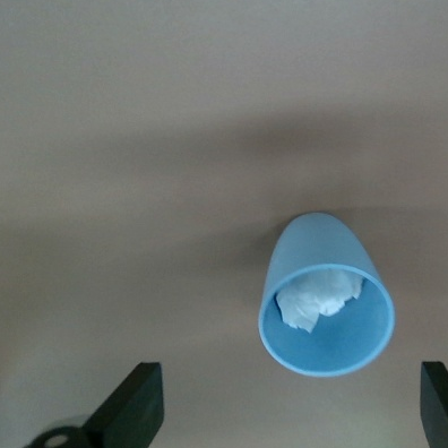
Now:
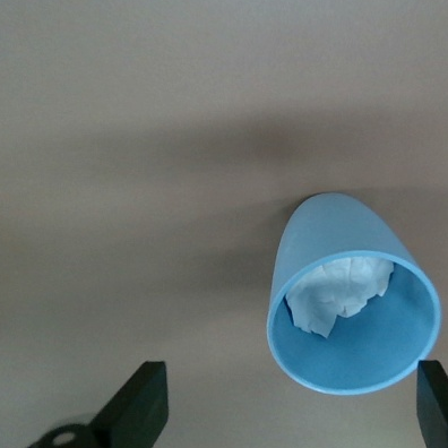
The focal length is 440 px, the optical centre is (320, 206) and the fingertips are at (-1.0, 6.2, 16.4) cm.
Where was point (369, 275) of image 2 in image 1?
[345, 281]
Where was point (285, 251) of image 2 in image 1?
[275, 262]
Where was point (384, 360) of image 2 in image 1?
[354, 349]
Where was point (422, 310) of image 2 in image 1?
[382, 310]
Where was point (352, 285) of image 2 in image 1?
[331, 290]
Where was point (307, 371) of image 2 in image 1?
[292, 357]
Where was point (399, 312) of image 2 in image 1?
[366, 313]
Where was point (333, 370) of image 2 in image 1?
[313, 357]
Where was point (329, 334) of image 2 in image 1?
[313, 329]
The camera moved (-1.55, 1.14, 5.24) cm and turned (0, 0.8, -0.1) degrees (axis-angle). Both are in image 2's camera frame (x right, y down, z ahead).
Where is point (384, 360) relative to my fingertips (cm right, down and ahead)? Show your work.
In image 1: (354, 349)
Lens distortion: small
Without the rotation = (354, 349) rotated by (0, -0.8, 0.1) degrees = (348, 349)
Shift in x = 348 - 384 = -36 px
Pixels from centre = 348 - 320 = 28 px
Depth = (focal length * move right - pixels from centre * move ahead) / shift = (440 * (-1.55) - 28 * 5.24) / (-36) = (-682 - 146.72) / (-36) = -828.72 / (-36) = 23.0 cm
Right of the camera = (x - centre x) * depth / focal length = (384 - 320) * 23.0 / 440 = 3.3 cm
Down from the camera = (y - centre y) * depth / focal length = (360 - 206) * 23.0 / 440 = 8.1 cm
From the fingertips = (right, down, depth) - fingertips = (3.3, 8.1, 23.0) - (-1.0, 6.2, 16.4) = (4.3, 1.9, 6.6) cm
Between the fingers? no
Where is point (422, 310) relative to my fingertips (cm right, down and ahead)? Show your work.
In image 1: (382, 310)
Lens distortion: small
Without the rotation = (382, 310) rotated by (0, -0.8, 0.1) degrees = (376, 310)
Shift in x = 376 - 422 = -46 px
Pixels from centre = 376 - 320 = 56 px
Depth = (focal length * move right - pixels from centre * move ahead) / shift = (440 * (-1.55) - 56 * 5.24) / (-46) = (-682 - 293.44) / (-46) = -975.44 / (-46) = 21.2 cm
Right of the camera = (x - centre x) * depth / focal length = (422 - 320) * 21.2 / 440 = 4.9 cm
Down from the camera = (y - centre y) * depth / focal length = (310 - 206) * 21.2 / 440 = 5.0 cm
From the fingertips = (right, down, depth) - fingertips = (4.9, 5.0, 21.2) - (-1.0, 6.2, 16.4) = (5.9, -1.2, 4.8) cm
Between the fingers? no
